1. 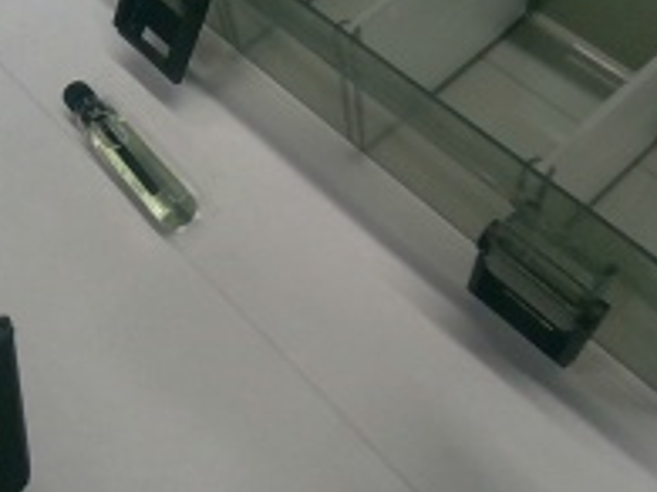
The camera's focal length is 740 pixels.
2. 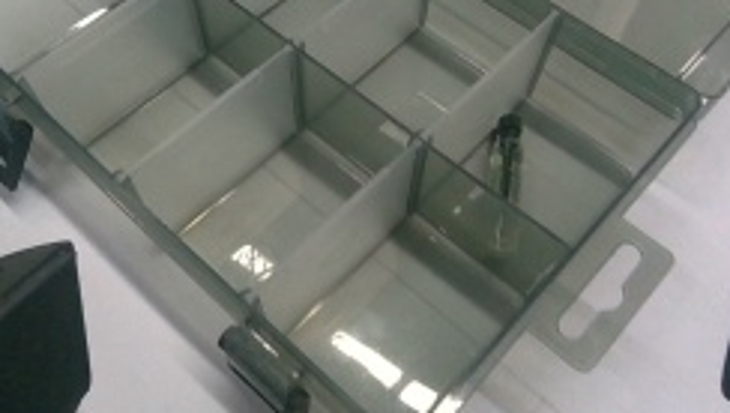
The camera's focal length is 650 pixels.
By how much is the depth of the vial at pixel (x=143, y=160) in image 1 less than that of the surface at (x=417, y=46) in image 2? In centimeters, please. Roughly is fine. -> 6 centimetres
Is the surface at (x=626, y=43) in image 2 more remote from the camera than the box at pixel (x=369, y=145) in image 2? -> yes
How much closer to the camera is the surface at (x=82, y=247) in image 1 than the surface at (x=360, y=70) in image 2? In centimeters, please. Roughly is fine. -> 5 centimetres
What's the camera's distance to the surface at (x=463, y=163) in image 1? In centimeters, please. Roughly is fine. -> 14 centimetres
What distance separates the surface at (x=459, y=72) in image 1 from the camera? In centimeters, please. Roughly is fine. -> 19 centimetres
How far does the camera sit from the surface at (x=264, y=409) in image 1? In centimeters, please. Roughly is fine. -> 16 centimetres
